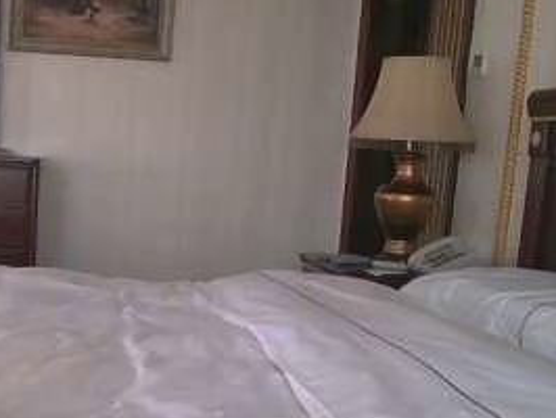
Point column 435, row 103 has a depth from the camera of 9.8 ft.
Comparing how far the bed @ column 145, row 379 and point column 118, row 70 are from the camera, the farther is point column 118, row 70.
The scene depth at point column 207, row 337 is 4.9 ft.
Taking point column 67, row 310 as the reference, point column 360, row 230 is farther away by 9.0 ft.
From the viewpoint of this photo, point column 26, row 138 is 13.1 ft away.
In camera coordinates, point column 124, row 249 has a depth of 13.7 ft.
